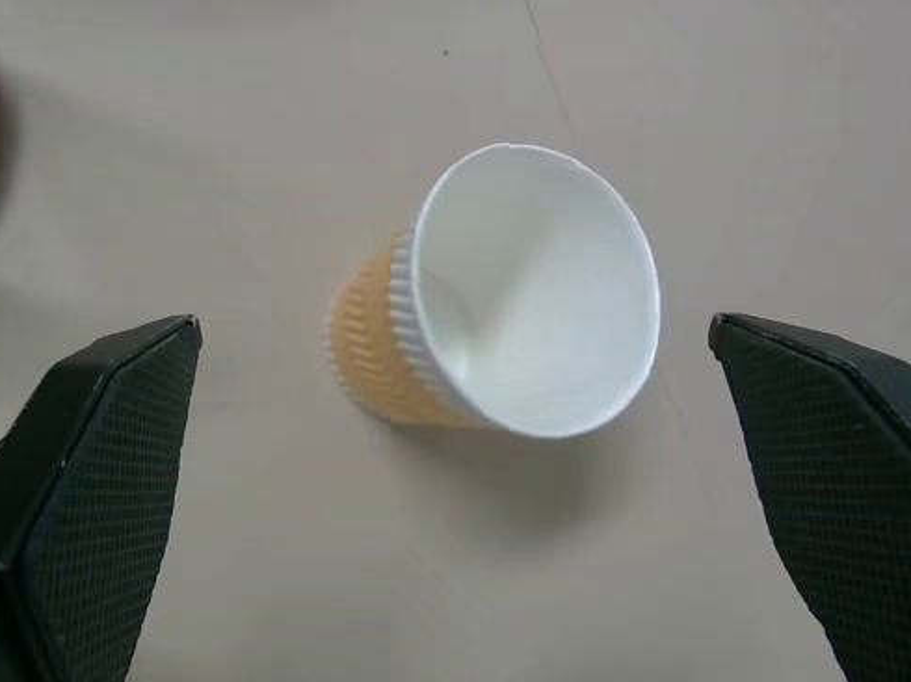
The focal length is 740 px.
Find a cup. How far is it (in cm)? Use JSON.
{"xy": [508, 313], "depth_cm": 25.2}
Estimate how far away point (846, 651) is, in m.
0.073
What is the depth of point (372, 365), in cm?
21.9
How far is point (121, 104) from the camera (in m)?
0.242
